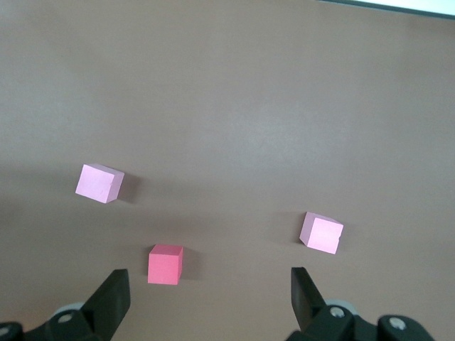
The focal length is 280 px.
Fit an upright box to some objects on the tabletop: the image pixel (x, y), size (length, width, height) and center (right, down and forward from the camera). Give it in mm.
1. pink cube: [99, 182]; [71, 67, 61]; [-251, 22, 561] mm
2. pink cube: [165, 261]; [66, 66, 57]; [-124, 191, 572] mm
3. pink cube: [318, 232]; [67, 66, 57]; [191, 125, 572] mm

